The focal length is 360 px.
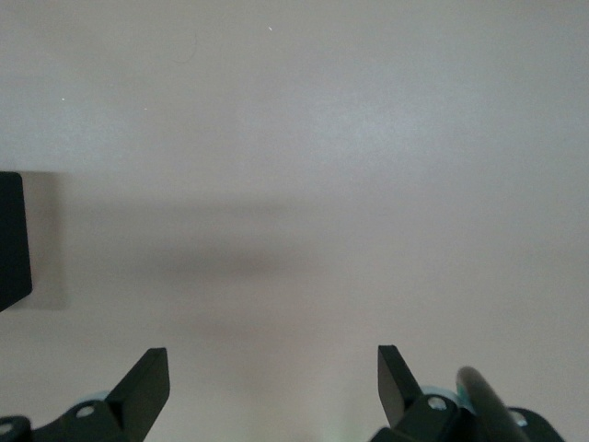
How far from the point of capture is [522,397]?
0.646 meters

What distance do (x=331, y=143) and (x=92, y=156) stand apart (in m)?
0.409

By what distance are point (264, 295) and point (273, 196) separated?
17.7cm

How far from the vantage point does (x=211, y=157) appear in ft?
1.962

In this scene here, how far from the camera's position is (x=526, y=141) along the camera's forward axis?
1.869 feet

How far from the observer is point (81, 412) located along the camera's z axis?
0.340 ft

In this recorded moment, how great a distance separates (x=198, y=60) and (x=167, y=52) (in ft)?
0.168

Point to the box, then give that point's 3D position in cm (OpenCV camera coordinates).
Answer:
(11, 240), at (-47.7, 3.1, 58.9)

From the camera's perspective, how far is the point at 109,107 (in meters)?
0.591

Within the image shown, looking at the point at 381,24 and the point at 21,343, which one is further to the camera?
the point at 21,343

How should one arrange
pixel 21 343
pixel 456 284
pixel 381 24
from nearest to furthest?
pixel 381 24
pixel 456 284
pixel 21 343

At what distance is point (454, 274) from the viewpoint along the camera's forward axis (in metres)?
0.613

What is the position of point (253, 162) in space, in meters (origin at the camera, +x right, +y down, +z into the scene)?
(-0.072, -0.100, 0.596)

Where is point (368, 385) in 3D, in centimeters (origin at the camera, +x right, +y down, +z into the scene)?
(13.3, 30.2, 65.7)

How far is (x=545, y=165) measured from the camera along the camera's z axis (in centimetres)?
57.4

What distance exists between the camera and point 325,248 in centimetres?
61.5

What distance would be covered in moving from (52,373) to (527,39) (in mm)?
1018

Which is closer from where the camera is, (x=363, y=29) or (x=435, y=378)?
(x=363, y=29)
